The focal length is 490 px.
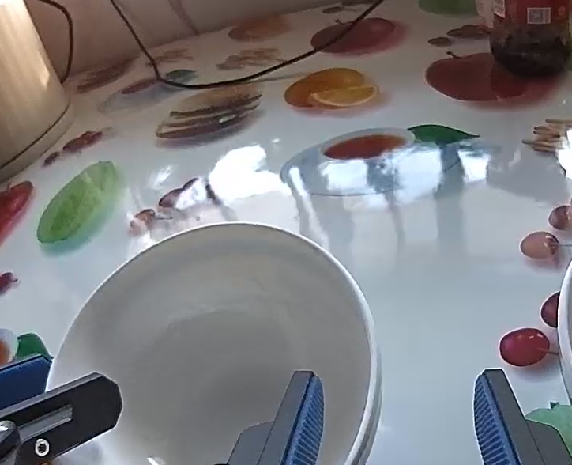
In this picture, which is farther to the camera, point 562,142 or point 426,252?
point 562,142

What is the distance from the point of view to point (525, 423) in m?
0.08

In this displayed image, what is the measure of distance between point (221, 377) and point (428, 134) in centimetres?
20.6

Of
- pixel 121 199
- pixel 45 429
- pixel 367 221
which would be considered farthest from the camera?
pixel 121 199

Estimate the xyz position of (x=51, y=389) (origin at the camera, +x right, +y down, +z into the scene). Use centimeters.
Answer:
(-8.3, 5.1, 14.7)

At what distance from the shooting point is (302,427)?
95 mm

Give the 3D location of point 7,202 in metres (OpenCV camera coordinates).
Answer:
(-0.277, -0.031, 0.421)

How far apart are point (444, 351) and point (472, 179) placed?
0.11 metres

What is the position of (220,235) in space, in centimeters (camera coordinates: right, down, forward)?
(-2.3, 0.1, 16.8)

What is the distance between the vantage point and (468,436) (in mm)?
160

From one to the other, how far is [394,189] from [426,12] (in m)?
0.28

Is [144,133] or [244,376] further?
[144,133]

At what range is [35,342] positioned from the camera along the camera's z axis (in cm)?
27.2

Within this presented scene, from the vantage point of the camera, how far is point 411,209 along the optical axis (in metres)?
0.25

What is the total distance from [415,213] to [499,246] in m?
0.05

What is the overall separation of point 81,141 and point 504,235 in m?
0.40

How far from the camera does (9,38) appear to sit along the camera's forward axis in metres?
0.41

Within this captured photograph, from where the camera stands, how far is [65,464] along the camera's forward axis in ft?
0.45

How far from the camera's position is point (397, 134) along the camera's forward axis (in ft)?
1.00

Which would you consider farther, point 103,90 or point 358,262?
point 103,90

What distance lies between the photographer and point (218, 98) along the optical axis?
420mm

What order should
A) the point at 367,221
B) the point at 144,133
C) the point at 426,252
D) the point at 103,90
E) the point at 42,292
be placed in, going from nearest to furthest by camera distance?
the point at 426,252
the point at 367,221
the point at 42,292
the point at 144,133
the point at 103,90

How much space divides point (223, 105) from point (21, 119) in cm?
22.8
